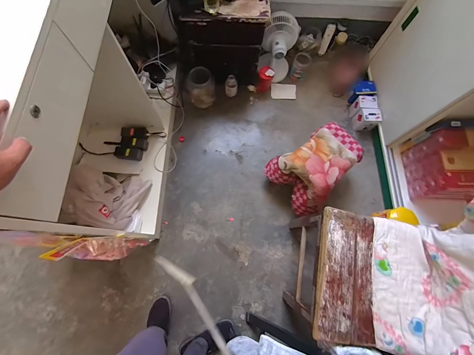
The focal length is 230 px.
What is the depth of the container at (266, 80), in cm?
148.1
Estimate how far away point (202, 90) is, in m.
1.340
